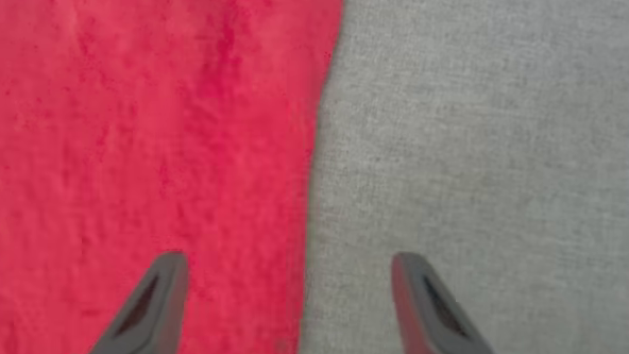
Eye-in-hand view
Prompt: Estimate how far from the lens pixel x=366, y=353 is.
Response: 18.8 centimeters

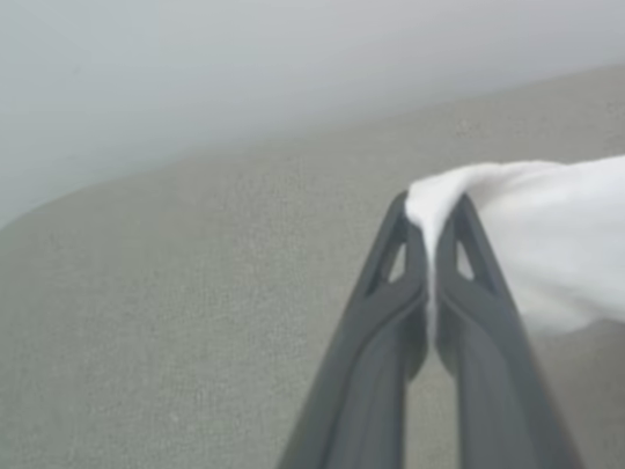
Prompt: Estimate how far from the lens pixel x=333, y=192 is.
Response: 48.9 centimeters

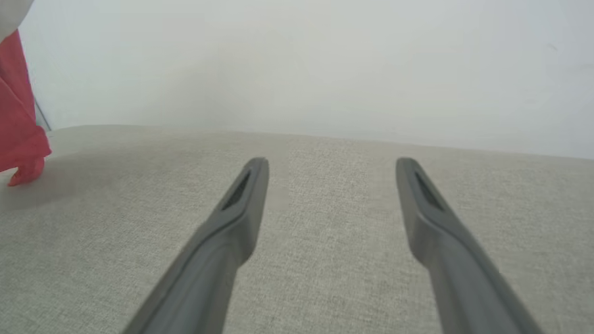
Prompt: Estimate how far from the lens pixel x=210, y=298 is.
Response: 7.0 centimeters

